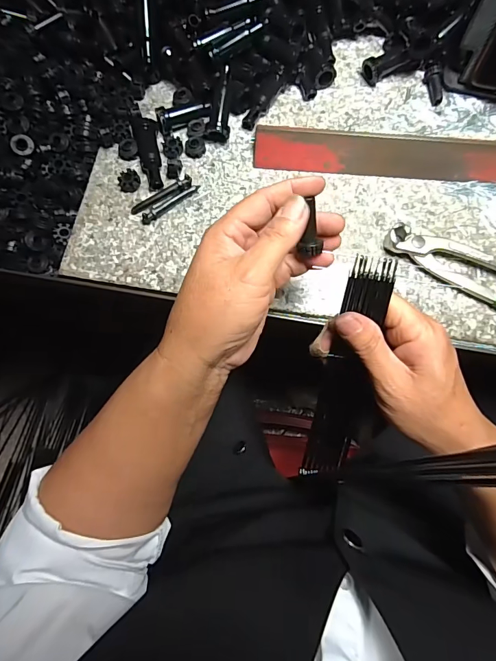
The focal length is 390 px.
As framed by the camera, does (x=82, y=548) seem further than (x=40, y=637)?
Yes

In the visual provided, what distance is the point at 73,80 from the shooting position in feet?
1.129

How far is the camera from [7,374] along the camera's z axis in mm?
1108

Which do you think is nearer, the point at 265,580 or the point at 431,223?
the point at 265,580

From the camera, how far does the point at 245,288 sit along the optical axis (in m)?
0.208

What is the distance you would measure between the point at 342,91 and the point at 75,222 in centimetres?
30.1

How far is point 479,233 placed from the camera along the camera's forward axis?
348 millimetres

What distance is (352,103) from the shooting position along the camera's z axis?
1.238ft

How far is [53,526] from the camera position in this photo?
25.1 cm

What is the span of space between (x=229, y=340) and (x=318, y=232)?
10.0 cm

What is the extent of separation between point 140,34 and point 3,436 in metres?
1.117

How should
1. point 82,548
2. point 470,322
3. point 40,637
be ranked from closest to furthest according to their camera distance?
point 40,637 → point 82,548 → point 470,322

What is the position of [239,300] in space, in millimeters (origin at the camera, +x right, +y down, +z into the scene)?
(-4, -17, 207)

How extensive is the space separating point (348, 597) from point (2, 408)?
45.32 inches

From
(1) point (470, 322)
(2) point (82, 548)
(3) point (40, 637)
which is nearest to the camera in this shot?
(3) point (40, 637)

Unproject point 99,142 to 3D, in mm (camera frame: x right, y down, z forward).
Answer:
(-143, -181, 355)

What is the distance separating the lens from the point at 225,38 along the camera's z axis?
0.358 m

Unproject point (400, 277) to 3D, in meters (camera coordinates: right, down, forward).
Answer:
(0.135, -0.048, 0.337)

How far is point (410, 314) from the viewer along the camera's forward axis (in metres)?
0.244

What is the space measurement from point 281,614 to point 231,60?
446mm

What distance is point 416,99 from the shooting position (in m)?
0.380

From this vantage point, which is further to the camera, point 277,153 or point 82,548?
point 277,153

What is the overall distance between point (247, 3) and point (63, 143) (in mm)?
227
